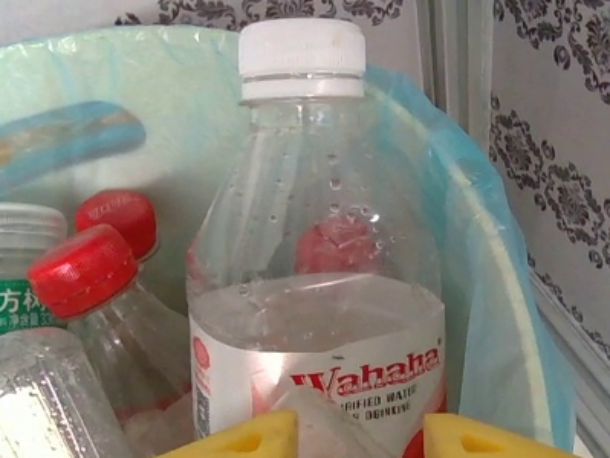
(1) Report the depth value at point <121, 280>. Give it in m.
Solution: The camera is 0.212 m from point <121, 280>.
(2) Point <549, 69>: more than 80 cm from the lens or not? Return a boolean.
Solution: false
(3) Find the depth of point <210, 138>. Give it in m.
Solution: I'd say 0.232 m.
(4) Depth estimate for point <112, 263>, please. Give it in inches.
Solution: I'd say 8.3 in.
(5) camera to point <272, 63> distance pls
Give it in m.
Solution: The depth is 0.116 m.
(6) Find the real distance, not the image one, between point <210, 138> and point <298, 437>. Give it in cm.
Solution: I get 15.5 cm.
